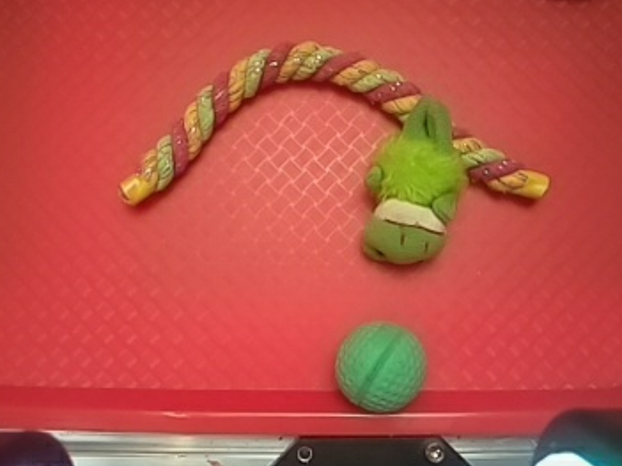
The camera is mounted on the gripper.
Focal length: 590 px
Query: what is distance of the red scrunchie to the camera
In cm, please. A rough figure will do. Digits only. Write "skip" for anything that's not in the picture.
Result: skip
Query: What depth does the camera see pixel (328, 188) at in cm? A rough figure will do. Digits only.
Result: 29
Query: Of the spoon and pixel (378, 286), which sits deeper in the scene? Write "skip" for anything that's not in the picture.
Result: skip
